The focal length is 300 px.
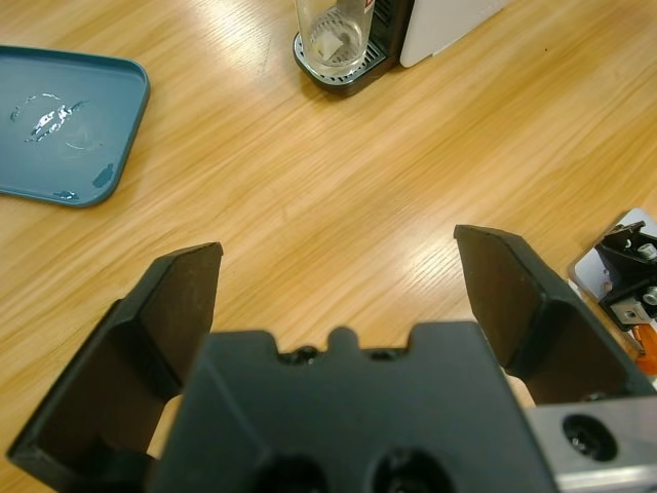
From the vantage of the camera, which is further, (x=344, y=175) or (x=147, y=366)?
(x=344, y=175)

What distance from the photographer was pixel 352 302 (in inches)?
11.59

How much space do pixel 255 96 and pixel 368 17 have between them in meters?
0.139

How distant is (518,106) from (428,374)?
1.311 feet

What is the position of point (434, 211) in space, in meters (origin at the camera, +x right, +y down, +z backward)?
(0.103, -0.057, -0.314)

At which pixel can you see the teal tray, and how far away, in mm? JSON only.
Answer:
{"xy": [99, 134], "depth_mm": 315}

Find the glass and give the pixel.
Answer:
[332, 36]

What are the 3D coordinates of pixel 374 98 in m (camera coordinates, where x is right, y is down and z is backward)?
(0.043, -0.186, -0.336)

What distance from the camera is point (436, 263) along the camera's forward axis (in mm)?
304

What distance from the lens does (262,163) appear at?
0.318 m

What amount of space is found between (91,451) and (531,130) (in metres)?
0.425

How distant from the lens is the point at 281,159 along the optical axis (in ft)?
1.048

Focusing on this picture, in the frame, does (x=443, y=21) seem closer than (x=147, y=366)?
No

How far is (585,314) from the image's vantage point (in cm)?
6.8

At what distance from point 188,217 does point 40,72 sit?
0.820ft

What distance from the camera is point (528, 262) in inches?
3.25

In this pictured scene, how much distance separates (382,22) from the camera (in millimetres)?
292

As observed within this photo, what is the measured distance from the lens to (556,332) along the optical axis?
0.242 feet

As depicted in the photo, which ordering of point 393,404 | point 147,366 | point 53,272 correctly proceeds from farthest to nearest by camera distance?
point 53,272 → point 147,366 → point 393,404
